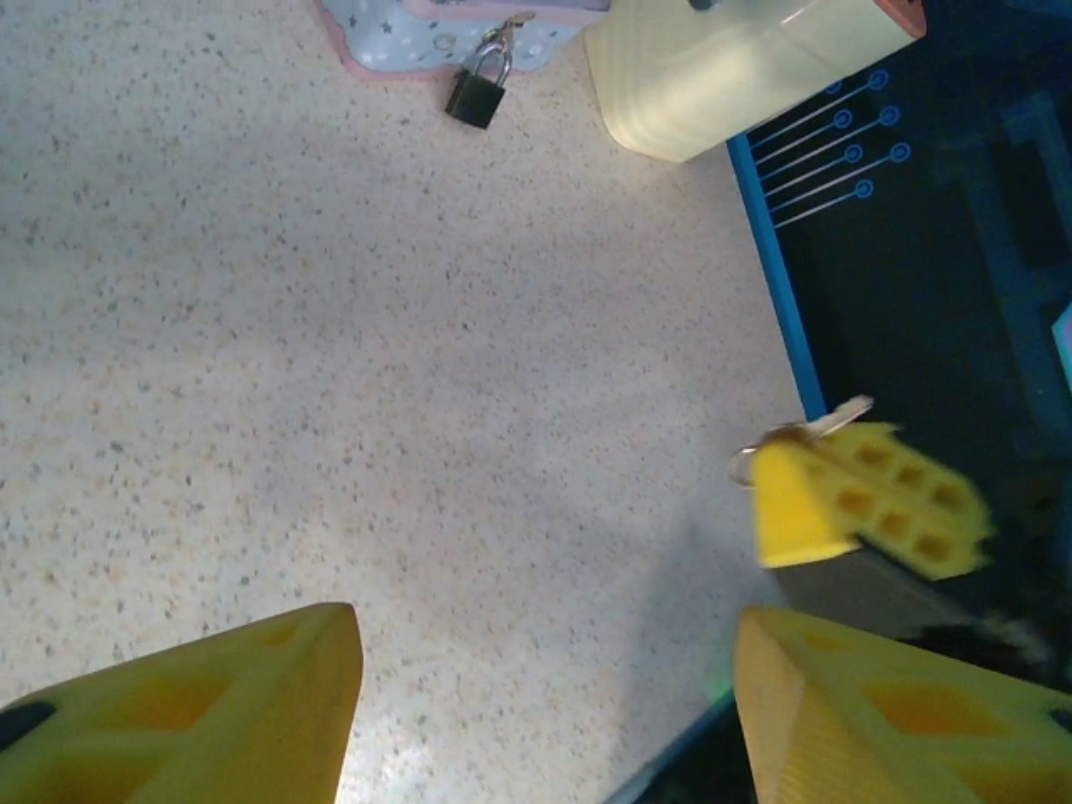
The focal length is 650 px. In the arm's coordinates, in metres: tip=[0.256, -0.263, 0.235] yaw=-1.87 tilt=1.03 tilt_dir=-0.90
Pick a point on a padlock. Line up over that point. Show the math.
Padlock: at (474, 99)
Where the gripper would land: (153, 621)
Offset right in the image ≈ 0.122 m
Offset up in the image ≈ 0.308 m
Image right, in the arm's axes = (cos(yaw), sin(yaw)) = (cos(-1.87), sin(-1.87)) = (-0.295, -0.956)
Image up, in the arm's axes = (-sin(yaw), cos(yaw)) = (0.956, -0.295)
Move = offset right × image right + offset up × image up = 0.122 × (-0.295, -0.956) + 0.308 × (0.956, -0.295) = (0.258, -0.207) m
New position = tip + move = (0.256, -0.263) + (0.258, -0.207) = (0.514, -0.470) m
Length of the move = √(0.258² + (-0.207)²) = 0.331 m
Lined up already (within 0.02 m)? 0.331 ≥ 0.02, so no
